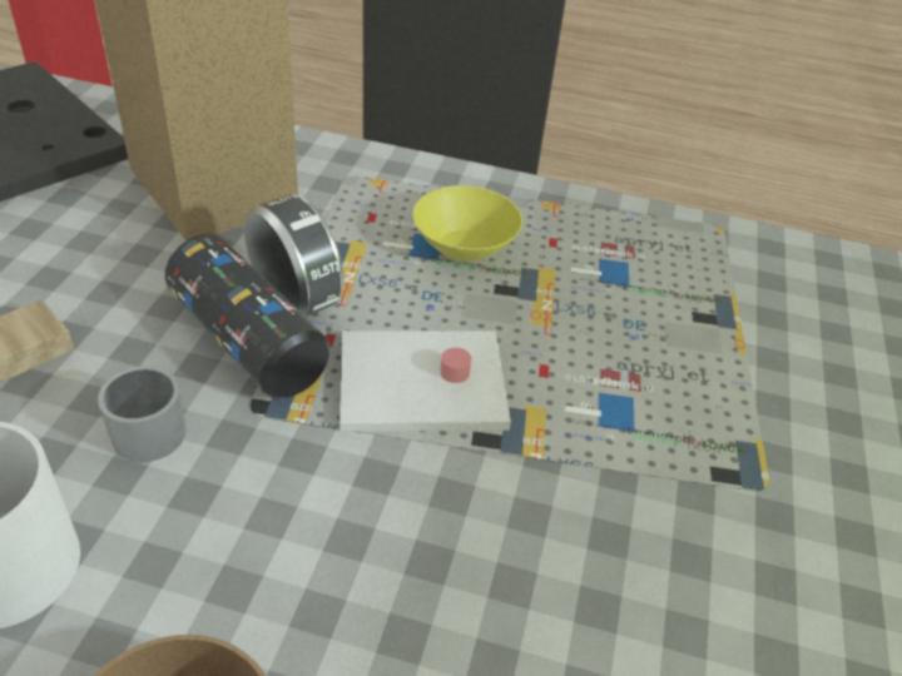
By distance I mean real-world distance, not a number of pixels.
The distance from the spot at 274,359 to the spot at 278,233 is 9.1 centimeters.
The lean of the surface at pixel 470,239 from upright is 90°.
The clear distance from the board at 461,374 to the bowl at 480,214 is 6.9 centimeters.
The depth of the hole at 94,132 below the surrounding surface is 0.8 centimeters.
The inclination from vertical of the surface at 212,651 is 0°.
